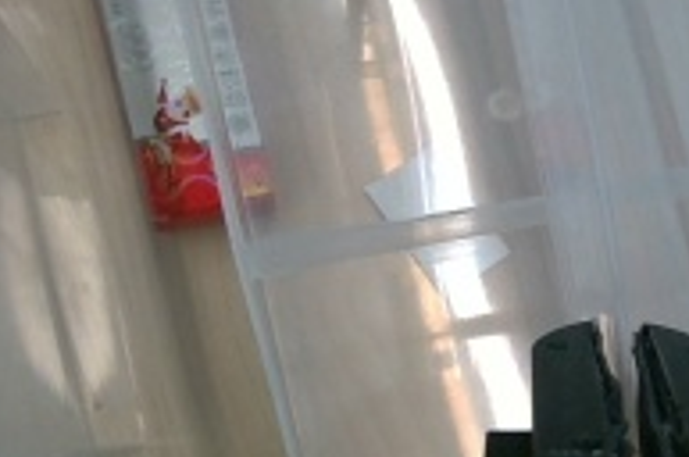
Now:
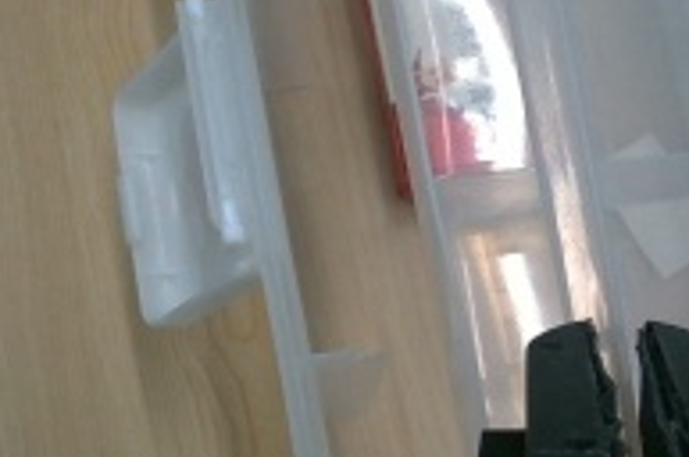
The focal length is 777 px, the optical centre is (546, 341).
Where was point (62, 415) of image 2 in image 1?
out of view
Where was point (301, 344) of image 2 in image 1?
out of view
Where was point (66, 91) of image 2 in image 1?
out of view
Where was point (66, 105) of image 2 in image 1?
out of view
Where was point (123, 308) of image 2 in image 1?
out of view
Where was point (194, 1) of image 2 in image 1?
out of view
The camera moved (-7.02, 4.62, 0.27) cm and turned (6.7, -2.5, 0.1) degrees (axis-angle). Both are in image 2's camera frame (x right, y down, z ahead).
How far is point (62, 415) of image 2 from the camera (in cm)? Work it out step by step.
Match in image 1: out of view, so can't triangulate
Depth ≈ 24.0 cm
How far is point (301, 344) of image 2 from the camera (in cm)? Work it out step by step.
Match in image 1: out of view, so can't triangulate
Depth ≈ 17.3 cm
